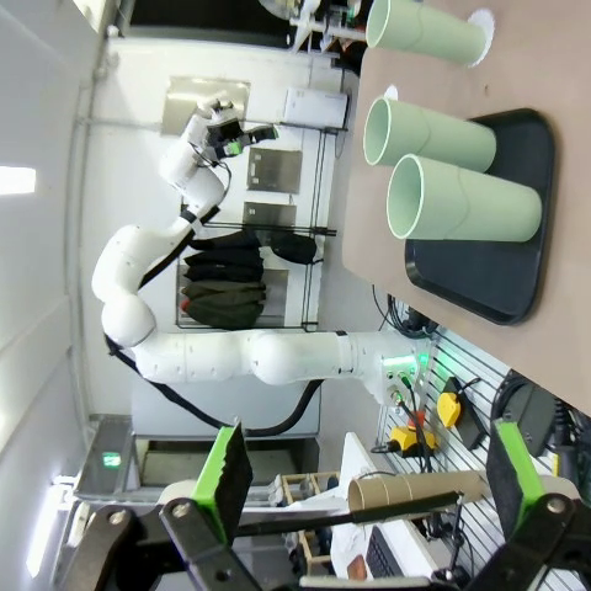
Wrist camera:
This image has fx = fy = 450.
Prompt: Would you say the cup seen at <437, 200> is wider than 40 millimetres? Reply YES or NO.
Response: YES

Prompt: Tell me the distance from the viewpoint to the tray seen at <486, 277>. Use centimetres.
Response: 57 centimetres

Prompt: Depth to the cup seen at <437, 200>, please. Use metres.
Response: 0.41 metres

